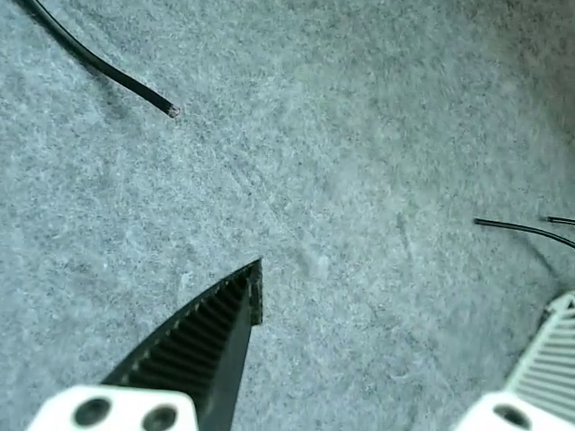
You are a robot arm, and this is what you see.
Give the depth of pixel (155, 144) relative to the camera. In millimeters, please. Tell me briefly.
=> The z-distance from the camera to pixel (155, 144) is 200 millimeters.
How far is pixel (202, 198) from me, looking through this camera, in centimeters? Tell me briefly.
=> From the viewpoint of this photo, pixel (202, 198) is 20.9 centimeters away.
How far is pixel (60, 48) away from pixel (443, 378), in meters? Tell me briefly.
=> The distance of pixel (60, 48) from pixel (443, 378) is about 0.290 meters.
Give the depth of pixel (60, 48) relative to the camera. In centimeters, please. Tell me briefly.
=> Pixel (60, 48) sits 18.4 centimeters from the camera.
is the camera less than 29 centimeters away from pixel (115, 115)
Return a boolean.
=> true
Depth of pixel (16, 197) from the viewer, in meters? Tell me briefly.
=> Pixel (16, 197) sits 0.179 meters from the camera.
